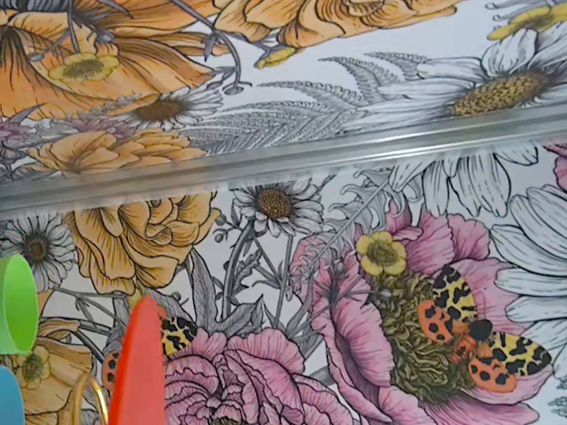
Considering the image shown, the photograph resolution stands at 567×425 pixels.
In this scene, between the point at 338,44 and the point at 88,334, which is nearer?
the point at 338,44

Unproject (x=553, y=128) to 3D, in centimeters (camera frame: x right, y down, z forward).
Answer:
(32.2, -10.0, 88.7)

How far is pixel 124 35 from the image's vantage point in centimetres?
46.9

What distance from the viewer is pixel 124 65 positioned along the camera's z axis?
51.7 cm

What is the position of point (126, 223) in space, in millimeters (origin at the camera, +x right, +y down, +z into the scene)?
(-237, 15, 845)

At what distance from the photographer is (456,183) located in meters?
0.881

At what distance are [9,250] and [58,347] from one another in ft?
0.533

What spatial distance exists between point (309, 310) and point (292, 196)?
0.151m

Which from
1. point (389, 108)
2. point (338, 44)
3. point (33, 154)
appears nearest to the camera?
point (338, 44)

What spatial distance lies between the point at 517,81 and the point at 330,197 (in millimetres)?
246

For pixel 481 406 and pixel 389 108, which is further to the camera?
pixel 481 406

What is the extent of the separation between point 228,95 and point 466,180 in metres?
0.386

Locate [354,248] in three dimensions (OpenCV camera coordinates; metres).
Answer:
(0.083, 0.046, 0.860)

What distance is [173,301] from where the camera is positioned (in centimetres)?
83.2

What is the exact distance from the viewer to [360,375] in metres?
0.832

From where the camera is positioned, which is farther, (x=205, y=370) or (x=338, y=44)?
(x=205, y=370)

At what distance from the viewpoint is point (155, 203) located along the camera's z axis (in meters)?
0.854

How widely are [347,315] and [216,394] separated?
205 millimetres

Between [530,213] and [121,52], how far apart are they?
59.9cm

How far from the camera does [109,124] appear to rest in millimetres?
644

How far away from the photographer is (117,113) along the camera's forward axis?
0.619 meters

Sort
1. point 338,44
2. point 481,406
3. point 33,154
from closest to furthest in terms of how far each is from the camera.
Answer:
point 338,44 < point 33,154 < point 481,406

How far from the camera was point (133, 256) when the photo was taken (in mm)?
838
